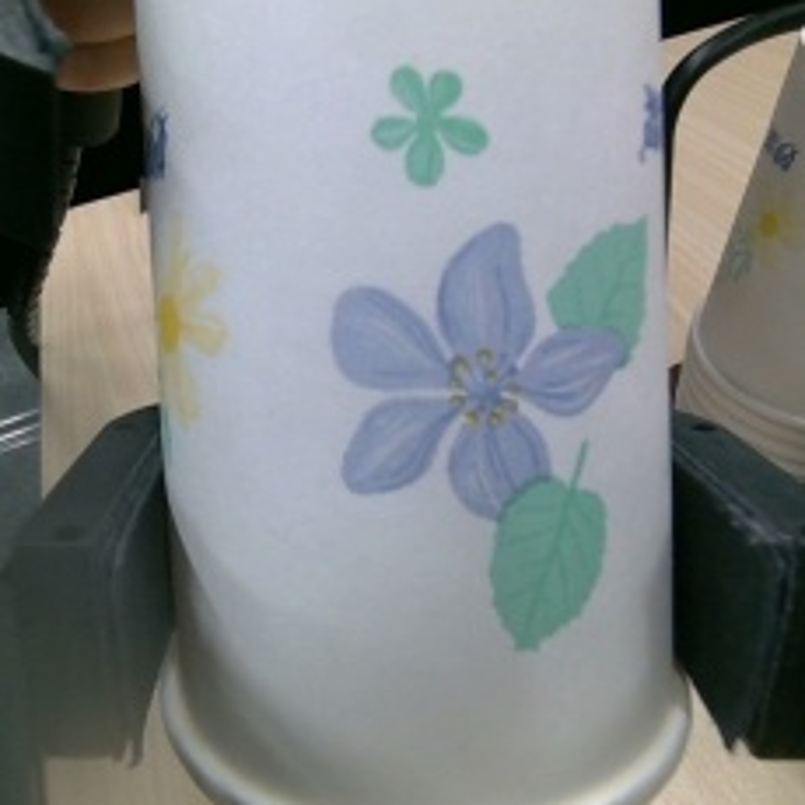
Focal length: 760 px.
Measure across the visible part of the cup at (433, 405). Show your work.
Actual size: about 4.2 cm
Edge pixels: (166, 415), (663, 397)
Size in pixels = sqrt((663 - 166)^2 + (415 - 397)^2) = 497 px
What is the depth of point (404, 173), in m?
0.054
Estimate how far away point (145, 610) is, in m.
0.067
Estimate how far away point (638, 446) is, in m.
0.061
